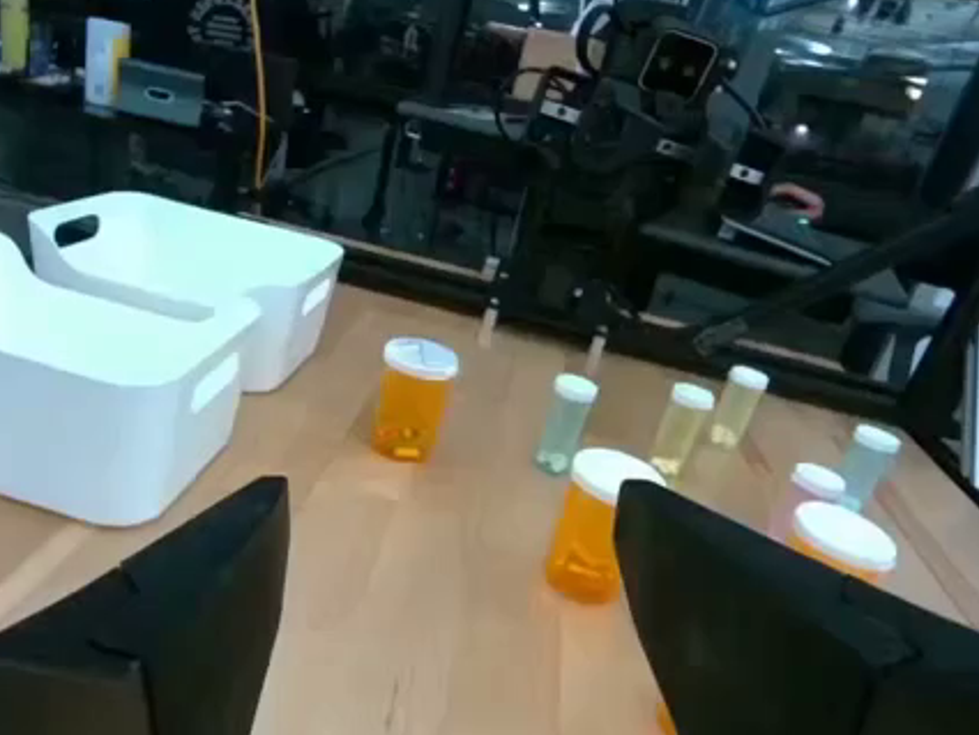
<question>What three-part shift, in the hand's frame, reaches the orange bottle at column 581, row 572? Round it.</question>
<answer>right by 9 cm / down by 16 cm / forward by 22 cm</answer>
<question>Does the ray from the fingers go within 5 cm of the white cap at column 418, row 358? (yes/no)</question>
<answer>no</answer>
<question>how far is the white bin at column 44, row 392 off the gripper centerline, left or right? Round it.</question>
<answer>left by 16 cm</answer>
